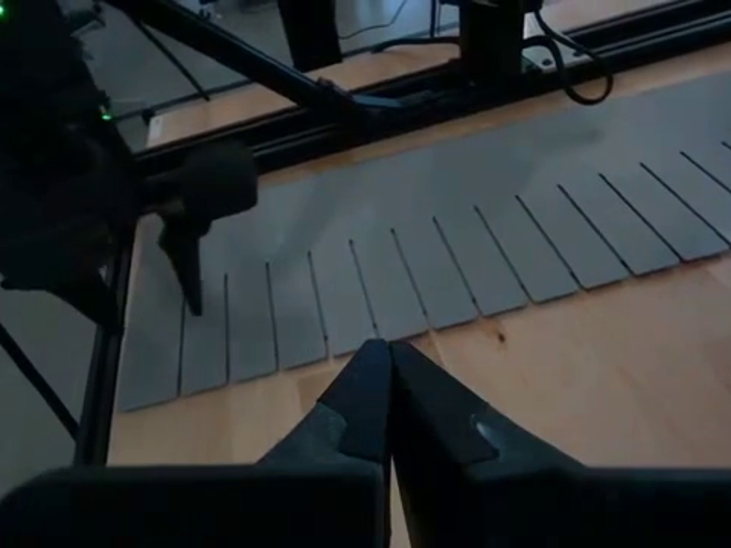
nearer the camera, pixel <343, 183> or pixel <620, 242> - pixel <620, 242>
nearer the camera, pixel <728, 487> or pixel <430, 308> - pixel <728, 487>
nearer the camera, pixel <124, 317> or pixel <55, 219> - pixel <55, 219>
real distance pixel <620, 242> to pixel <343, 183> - 21.9 cm
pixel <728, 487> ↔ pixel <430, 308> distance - 28.7 cm
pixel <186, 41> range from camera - 36.4 cm
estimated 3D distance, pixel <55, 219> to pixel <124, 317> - 15.1 cm
